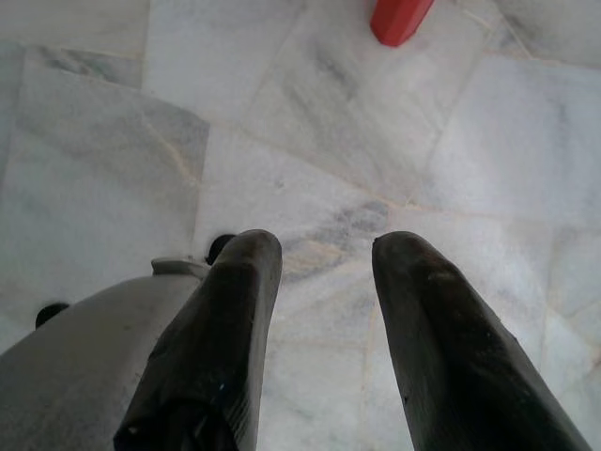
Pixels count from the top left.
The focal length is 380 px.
(1) how far is the spot at [150, 97] from the spot at [444, 108] in real life
[inches]
Solution: 20.1 inches
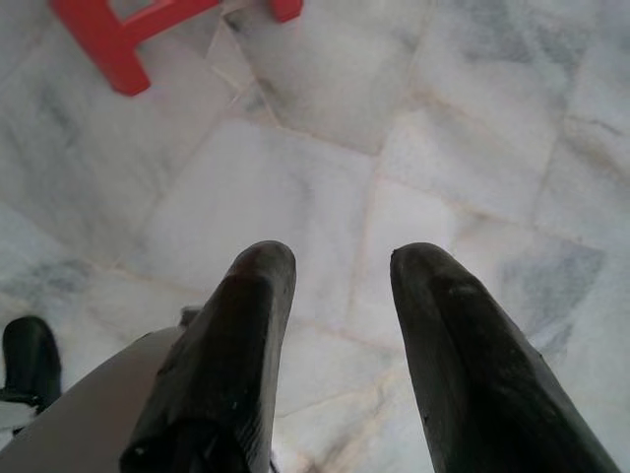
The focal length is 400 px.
(2) how far is the spot at [83, 328] from the spot at [100, 107] in real life
[inches]
Solution: 13.9 inches
